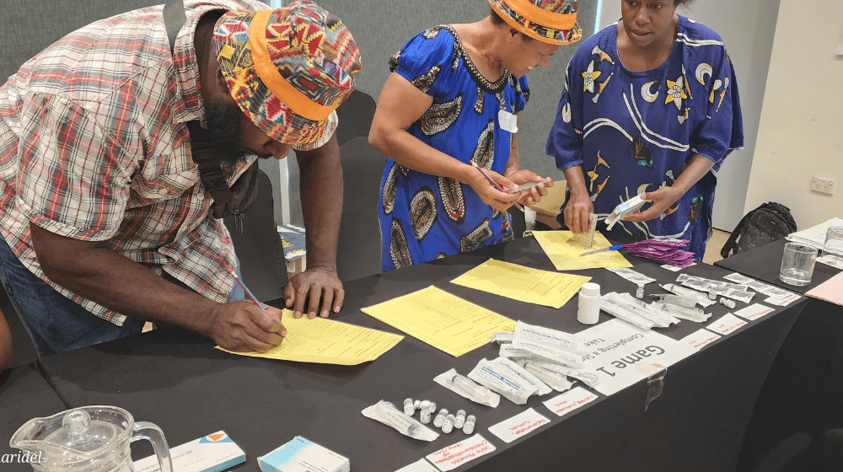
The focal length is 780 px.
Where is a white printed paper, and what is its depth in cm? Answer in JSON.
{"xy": [627, 354], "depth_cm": 125.8}
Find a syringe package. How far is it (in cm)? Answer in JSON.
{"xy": [399, 421], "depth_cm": 104.3}
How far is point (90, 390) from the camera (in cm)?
111.2
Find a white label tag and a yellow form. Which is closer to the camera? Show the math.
White label tag: pixel (518, 426), depth ≈ 106.0 cm
Yellow form: pixel (326, 341), depth ≈ 125.4 cm
Depths: 106.0 < 125.4
Answer: white label tag
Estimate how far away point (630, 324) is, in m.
1.368
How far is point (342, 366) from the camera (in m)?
1.195
